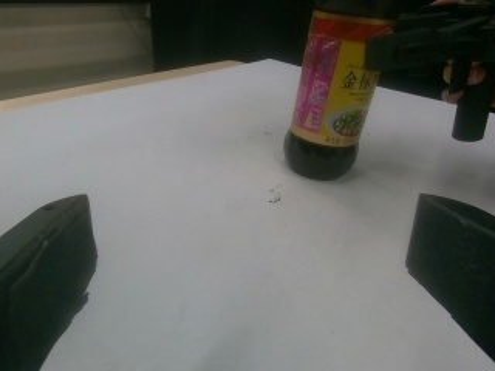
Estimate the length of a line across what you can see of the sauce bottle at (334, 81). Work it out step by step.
True size ≈ 5.8 cm
Edge pixels: (301, 71), (372, 93)
Size in pixels = sqrt((372 - 301)^2 + (93 - 71)^2) = 74 px
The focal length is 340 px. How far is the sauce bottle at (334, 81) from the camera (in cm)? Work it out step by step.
Depth = focal length * true size / size in pixels = 340 * 5.8 / 74 = 26.6 cm
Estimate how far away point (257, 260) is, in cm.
21.1
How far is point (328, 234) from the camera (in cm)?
23.8
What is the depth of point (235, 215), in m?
0.247
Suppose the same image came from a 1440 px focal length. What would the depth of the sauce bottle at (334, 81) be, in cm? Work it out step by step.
Depth = focal length * true size / size in pixels = 1440 * 5.8 / 74 = 112.9 cm
